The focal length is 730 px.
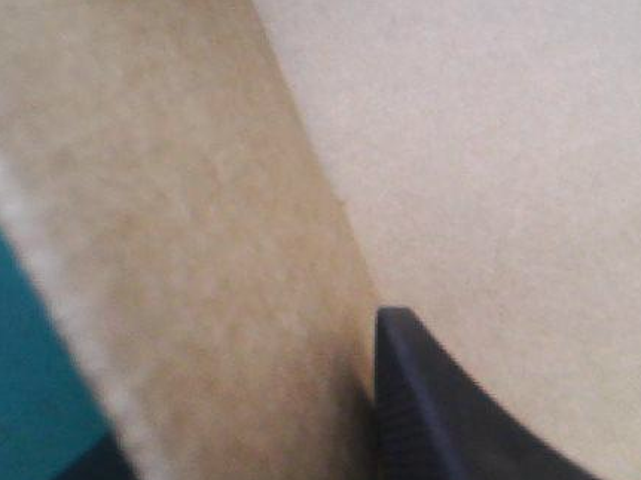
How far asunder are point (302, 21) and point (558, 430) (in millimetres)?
108

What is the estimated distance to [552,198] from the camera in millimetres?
164

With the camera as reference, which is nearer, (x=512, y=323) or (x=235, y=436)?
(x=235, y=436)

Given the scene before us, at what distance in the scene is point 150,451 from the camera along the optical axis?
0.215ft

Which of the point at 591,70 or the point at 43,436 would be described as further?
the point at 43,436

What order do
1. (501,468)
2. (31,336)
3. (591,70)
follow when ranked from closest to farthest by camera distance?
(501,468) < (591,70) < (31,336)

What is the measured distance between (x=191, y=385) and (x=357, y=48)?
10.8 cm

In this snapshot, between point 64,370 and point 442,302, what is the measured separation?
0.098 meters

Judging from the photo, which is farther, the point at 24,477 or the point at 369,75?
the point at 24,477

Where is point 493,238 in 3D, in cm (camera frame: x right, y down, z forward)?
(3.9, 0.0, 16.7)

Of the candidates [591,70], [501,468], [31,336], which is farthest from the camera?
[31,336]

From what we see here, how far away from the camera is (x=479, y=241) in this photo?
167 millimetres

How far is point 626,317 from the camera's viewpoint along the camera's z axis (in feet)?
0.545

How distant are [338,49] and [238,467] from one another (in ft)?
0.352

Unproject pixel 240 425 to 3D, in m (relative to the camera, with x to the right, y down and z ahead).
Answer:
(-0.008, 0.019, 0.078)

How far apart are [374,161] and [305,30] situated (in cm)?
3.3

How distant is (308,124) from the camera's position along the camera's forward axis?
0.163 meters

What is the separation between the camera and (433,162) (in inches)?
6.49

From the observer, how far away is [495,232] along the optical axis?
0.167m

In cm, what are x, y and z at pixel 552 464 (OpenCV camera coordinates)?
(2.3, 2.2, 7.7)

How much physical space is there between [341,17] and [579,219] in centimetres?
6.9

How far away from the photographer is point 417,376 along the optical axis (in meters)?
0.095

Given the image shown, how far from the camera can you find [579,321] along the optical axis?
6.60 inches
